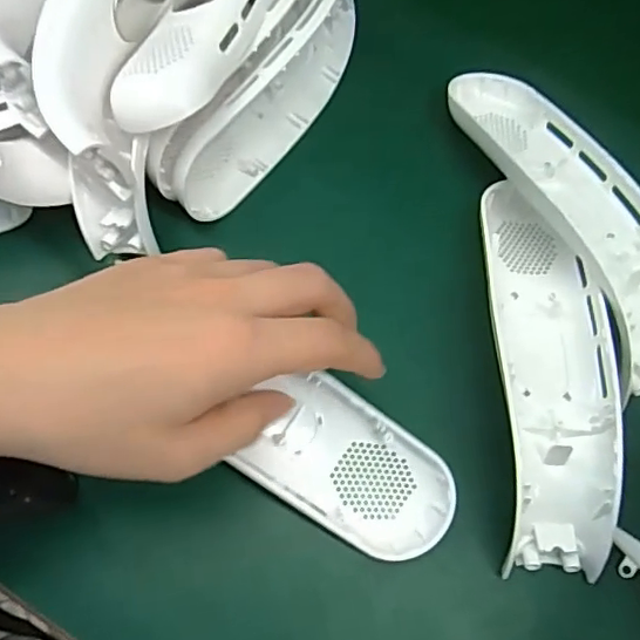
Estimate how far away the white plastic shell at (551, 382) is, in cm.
30.8
